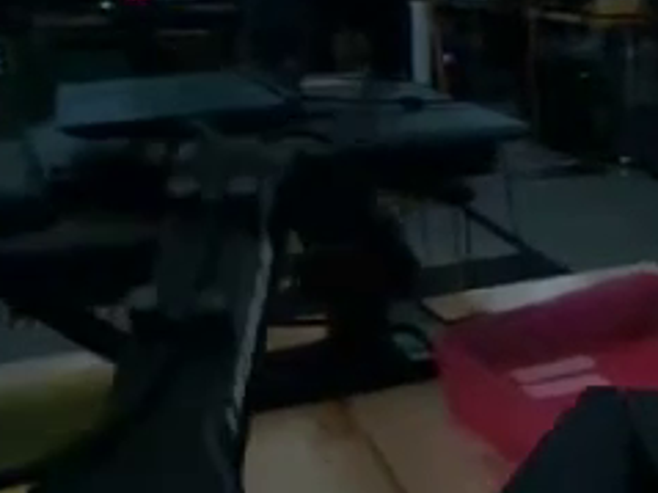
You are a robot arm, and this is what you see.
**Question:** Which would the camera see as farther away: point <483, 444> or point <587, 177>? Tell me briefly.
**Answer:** Point <587, 177>.

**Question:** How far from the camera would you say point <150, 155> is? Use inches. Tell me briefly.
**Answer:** 40.6 in or so.

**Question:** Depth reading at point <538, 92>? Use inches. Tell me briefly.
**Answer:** It's roughly 198.5 in from the lens.

